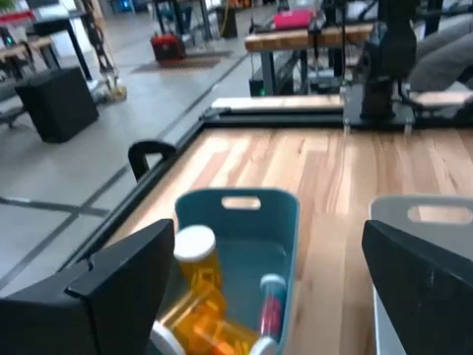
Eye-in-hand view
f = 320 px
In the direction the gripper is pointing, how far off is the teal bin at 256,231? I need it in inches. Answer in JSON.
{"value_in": 10.0}
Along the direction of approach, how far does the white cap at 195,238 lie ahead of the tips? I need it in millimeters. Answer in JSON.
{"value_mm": 185}
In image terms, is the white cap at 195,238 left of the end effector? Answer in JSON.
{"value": true}
